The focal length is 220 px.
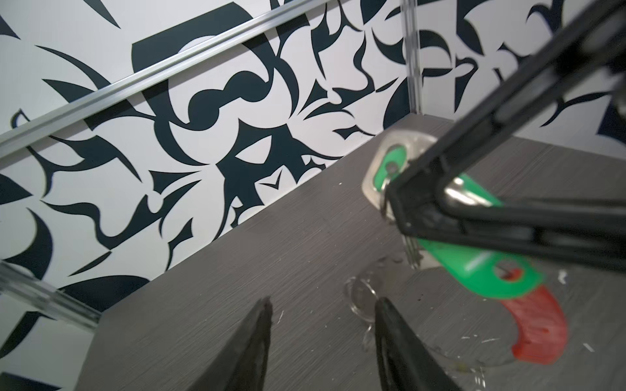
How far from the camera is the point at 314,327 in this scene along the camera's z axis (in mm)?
376

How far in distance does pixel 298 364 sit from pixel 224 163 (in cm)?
49.0

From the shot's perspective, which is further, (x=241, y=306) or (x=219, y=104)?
(x=219, y=104)

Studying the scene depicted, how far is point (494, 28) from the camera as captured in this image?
532 millimetres

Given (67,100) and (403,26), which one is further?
(403,26)

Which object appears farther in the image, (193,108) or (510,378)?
(193,108)

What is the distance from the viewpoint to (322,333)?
1.194 feet

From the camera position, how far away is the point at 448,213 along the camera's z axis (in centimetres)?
5.7

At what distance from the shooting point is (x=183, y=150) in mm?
565

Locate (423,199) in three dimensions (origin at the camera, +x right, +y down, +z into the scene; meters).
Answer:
(0.028, 0.003, 0.060)

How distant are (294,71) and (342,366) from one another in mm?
633

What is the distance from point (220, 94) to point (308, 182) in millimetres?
339

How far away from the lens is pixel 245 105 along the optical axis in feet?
1.939

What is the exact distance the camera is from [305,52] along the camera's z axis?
1.997ft

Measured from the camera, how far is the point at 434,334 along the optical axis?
313 millimetres

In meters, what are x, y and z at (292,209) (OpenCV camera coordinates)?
(-0.083, 0.060, 0.640)

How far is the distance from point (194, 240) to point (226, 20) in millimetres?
560

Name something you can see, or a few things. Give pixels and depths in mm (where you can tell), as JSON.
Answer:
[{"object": "green-tagged key", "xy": [474, 267], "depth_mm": 61}, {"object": "keyring", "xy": [548, 324]}]
